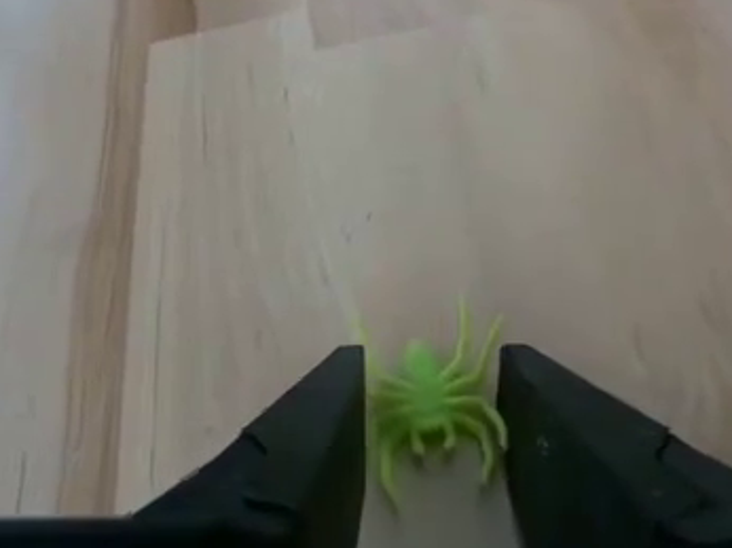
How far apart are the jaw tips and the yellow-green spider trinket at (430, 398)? Close to 0.004 m.
